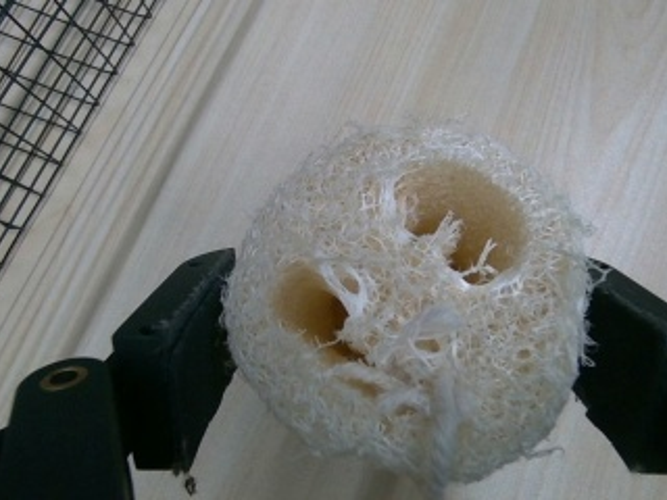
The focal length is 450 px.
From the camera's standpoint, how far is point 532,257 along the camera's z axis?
70 mm

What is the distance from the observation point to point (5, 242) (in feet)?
0.534

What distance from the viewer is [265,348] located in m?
0.072

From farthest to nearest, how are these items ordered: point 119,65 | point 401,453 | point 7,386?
point 119,65 → point 7,386 → point 401,453

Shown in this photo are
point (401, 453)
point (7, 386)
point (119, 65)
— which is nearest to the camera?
point (401, 453)

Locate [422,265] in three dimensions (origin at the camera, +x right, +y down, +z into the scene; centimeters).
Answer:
(1.4, 0.2, 7.0)

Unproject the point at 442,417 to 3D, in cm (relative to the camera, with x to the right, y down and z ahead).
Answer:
(1.5, 2.3, 6.3)

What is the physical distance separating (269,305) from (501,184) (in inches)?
1.70

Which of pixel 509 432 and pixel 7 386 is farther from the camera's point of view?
pixel 7 386

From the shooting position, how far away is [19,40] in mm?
177

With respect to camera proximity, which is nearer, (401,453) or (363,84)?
(401,453)

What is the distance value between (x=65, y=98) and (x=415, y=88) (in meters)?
0.132

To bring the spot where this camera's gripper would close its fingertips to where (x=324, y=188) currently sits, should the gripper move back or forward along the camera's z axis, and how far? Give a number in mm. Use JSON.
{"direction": "back", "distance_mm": 37}

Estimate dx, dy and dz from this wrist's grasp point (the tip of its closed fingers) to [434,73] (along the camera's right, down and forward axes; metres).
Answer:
(0.024, -0.073, 0.054)

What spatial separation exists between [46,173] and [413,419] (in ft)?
0.537

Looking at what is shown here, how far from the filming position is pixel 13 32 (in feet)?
0.590

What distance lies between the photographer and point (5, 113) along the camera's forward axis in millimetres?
173

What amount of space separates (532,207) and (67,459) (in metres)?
0.073

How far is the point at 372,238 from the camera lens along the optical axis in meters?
0.073

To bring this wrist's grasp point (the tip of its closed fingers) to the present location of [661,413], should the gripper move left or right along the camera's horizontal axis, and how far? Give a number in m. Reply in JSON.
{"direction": "right", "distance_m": 0.036}

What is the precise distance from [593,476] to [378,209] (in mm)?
123

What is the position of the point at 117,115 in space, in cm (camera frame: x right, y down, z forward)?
(-8.0, -5.0, 17.1)

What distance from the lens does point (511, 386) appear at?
65 millimetres

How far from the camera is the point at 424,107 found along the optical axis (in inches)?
6.49

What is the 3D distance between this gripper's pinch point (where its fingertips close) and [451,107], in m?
0.084

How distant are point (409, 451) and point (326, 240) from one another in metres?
0.034

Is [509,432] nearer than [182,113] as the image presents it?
Yes
